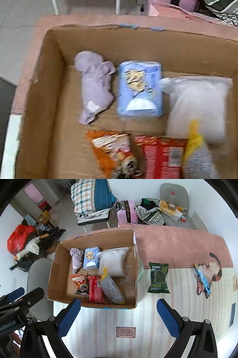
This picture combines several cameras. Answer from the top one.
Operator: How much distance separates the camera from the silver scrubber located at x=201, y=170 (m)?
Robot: 0.309 metres
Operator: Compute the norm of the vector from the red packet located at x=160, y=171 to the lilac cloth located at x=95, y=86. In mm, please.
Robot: 163 millimetres
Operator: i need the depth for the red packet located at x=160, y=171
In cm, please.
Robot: 32.7 centimetres
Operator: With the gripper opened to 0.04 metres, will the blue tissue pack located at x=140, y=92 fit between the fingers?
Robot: No
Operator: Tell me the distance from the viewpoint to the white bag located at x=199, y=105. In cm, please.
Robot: 33.7 centimetres
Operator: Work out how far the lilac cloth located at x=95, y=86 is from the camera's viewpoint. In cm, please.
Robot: 36.0 centimetres
